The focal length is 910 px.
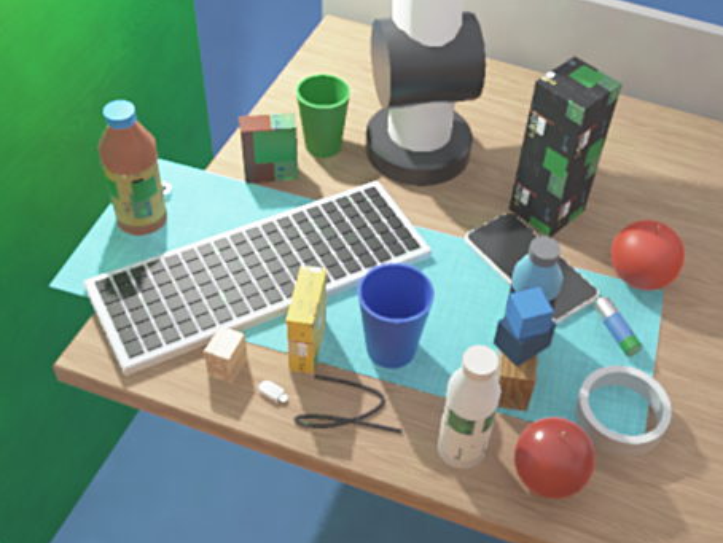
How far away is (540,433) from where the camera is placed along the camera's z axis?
823mm

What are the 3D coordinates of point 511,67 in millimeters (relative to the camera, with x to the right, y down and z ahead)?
(217, -294, 1299)

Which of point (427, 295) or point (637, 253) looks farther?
point (637, 253)

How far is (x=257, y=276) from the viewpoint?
100.1 cm

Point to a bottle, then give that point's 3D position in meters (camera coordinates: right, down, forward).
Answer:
(132,172), at (-0.242, -0.105, 0.988)

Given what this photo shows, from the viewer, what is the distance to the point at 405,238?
3.432ft

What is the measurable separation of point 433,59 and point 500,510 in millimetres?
494

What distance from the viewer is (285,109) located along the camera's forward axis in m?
1.219

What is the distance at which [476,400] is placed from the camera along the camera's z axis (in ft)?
2.591

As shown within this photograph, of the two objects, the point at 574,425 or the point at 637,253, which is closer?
the point at 574,425

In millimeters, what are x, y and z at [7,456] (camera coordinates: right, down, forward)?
(-512, 268, 1363)

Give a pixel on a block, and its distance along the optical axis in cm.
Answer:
(529, 312), 84.0 cm

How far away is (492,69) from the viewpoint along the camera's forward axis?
4.247 feet

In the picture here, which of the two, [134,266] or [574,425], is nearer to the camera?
[574,425]

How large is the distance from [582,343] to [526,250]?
136mm

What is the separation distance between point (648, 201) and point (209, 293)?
553 millimetres

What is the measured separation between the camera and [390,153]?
1.115m

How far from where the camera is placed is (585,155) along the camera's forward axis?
1004 mm

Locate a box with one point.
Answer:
(306,319)

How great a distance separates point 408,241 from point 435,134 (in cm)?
15.0
